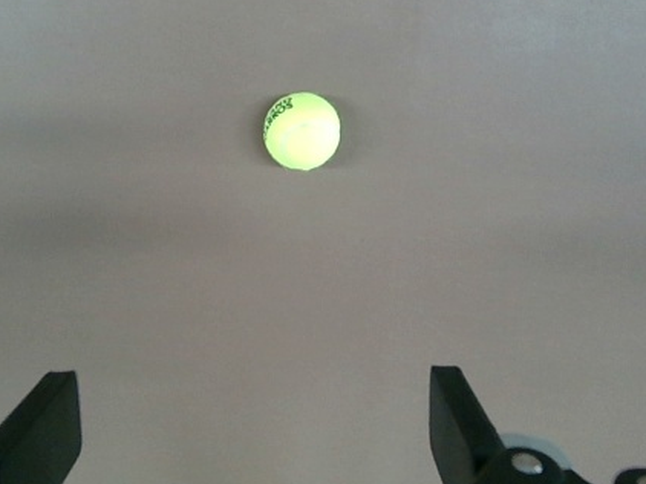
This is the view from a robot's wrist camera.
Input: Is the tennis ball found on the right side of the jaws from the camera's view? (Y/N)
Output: Y
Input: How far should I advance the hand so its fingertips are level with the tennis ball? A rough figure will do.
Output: Estimated 13 in.
